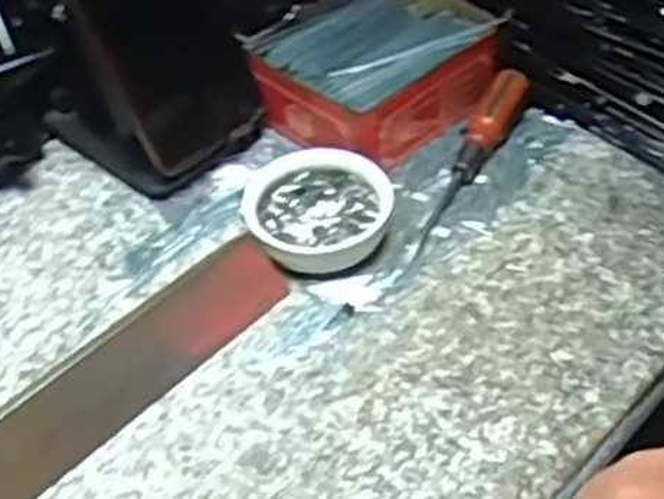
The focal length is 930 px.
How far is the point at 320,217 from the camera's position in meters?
0.479

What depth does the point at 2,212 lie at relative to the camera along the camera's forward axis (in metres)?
0.516

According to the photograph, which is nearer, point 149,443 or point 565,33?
point 149,443

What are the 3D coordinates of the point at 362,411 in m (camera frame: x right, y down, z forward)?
(0.013, 0.071, 0.408)

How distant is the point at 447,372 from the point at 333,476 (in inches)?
2.87

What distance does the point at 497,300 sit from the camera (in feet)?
1.471

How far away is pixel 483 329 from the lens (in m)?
0.437

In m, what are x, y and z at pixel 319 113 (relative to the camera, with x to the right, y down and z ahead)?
(-0.007, -0.074, 0.505)

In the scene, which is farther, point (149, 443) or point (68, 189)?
point (68, 189)

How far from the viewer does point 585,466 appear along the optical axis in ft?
1.271

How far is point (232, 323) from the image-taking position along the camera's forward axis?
1.477 feet

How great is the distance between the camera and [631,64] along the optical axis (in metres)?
0.533

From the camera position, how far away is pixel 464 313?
445mm

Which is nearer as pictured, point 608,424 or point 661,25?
point 608,424

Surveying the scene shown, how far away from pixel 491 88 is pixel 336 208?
5.30 inches

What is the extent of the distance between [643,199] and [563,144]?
5.9cm

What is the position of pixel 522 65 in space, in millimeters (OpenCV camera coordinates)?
(113, -109, 550)

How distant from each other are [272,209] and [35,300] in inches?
4.98

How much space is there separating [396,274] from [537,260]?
0.072 meters

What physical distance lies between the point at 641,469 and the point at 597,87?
0.325m

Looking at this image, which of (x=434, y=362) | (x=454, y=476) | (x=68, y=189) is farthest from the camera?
(x=68, y=189)

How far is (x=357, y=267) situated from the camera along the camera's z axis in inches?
18.27

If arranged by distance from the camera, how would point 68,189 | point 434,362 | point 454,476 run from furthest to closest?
point 68,189
point 434,362
point 454,476
